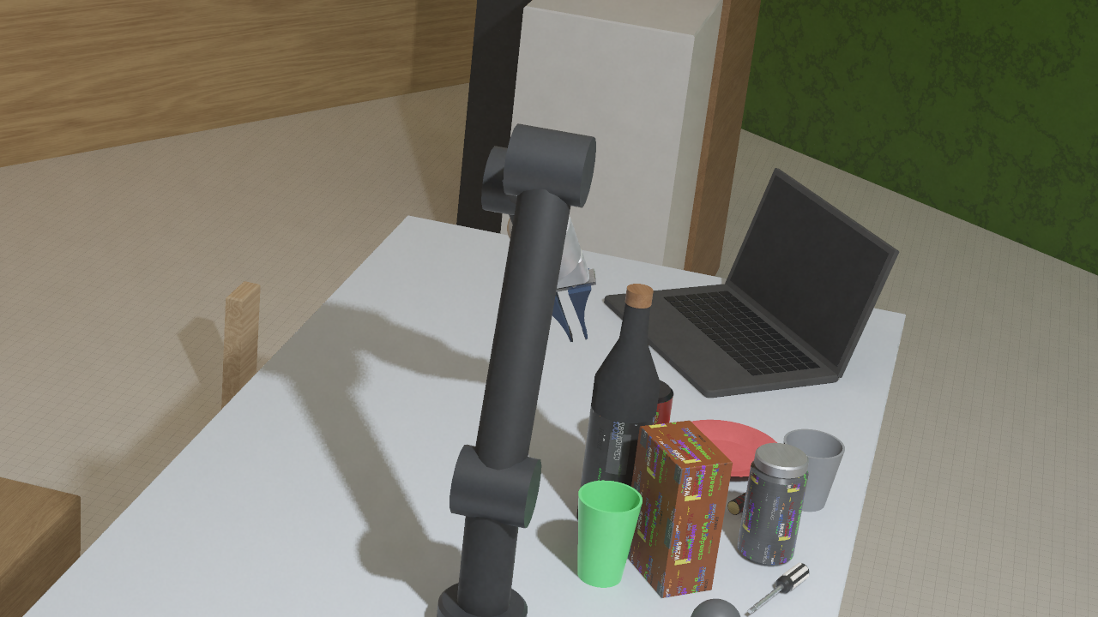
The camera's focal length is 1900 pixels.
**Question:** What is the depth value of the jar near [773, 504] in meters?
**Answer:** 2.16

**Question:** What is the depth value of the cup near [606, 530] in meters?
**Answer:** 2.08

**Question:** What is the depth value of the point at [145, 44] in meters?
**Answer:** 5.58

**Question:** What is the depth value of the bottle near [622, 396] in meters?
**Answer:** 2.15

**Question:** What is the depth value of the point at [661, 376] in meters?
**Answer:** 2.63

